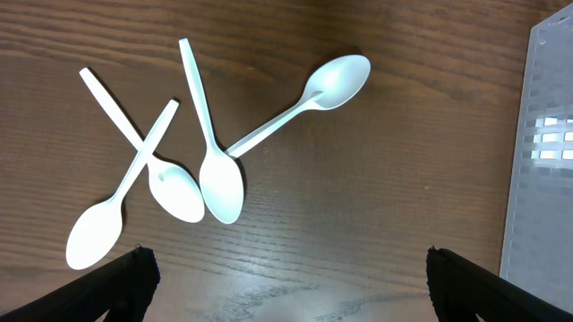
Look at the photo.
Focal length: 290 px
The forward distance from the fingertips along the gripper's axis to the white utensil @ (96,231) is five inches.
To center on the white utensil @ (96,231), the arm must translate left.
